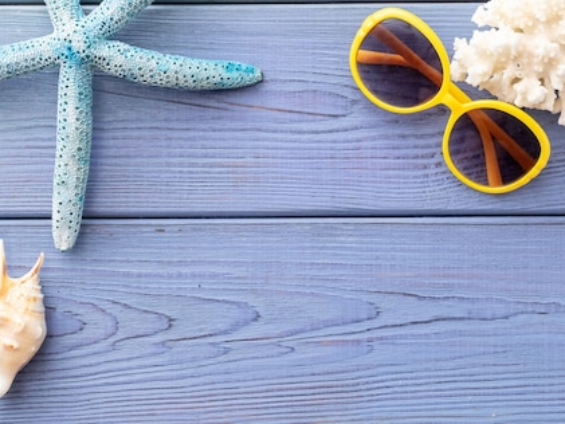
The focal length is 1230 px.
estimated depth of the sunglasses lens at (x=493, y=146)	0.755 meters
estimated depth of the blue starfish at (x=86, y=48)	0.746 meters
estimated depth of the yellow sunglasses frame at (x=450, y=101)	0.748 meters
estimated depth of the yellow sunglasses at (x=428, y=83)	0.752 meters
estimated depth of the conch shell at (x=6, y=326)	0.755 meters
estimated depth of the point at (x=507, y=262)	0.778 meters
